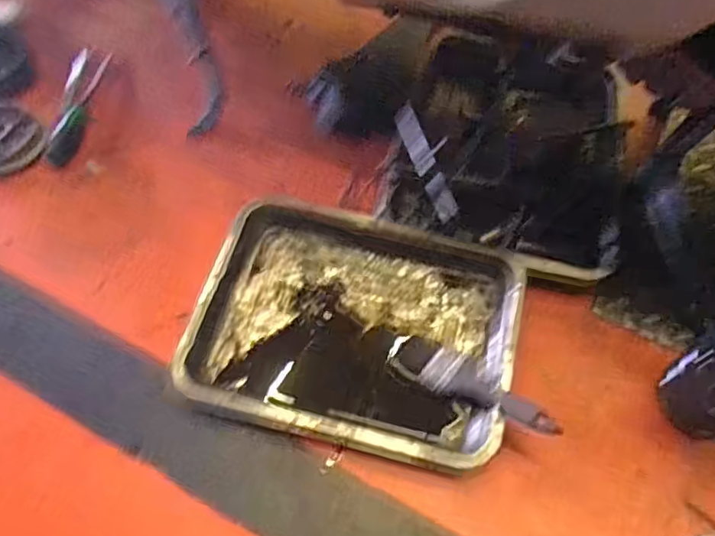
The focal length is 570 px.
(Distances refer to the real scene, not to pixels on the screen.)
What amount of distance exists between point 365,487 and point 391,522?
0.042m

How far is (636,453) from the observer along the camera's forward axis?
0.590 meters

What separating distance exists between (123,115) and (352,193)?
0.398m

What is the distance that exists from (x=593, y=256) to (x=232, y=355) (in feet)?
1.454

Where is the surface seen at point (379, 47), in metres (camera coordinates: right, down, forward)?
(0.034, -0.331, 0.852)

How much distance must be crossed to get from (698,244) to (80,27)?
1.009 metres

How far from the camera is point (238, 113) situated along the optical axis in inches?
33.02

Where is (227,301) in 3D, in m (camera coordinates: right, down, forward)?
(-0.154, 0.040, 0.684)

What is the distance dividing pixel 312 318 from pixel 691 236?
465 mm

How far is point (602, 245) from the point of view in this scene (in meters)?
0.679

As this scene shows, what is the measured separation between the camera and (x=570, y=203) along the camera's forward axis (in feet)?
2.269

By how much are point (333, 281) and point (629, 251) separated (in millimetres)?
363

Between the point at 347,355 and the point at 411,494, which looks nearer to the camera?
the point at 411,494

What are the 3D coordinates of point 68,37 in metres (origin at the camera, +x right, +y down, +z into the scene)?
(-0.484, -0.387, 0.976)

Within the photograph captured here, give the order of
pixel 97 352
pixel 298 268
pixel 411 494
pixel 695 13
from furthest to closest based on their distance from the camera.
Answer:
pixel 298 268, pixel 97 352, pixel 411 494, pixel 695 13

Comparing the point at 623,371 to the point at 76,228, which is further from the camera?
the point at 76,228

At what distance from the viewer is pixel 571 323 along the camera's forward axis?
0.663 m

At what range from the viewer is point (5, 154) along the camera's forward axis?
31.78 inches

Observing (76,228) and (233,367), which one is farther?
(76,228)

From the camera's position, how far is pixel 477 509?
563 mm

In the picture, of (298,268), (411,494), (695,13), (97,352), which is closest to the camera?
(695,13)

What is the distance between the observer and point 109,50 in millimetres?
952

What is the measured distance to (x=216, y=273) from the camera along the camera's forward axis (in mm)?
665
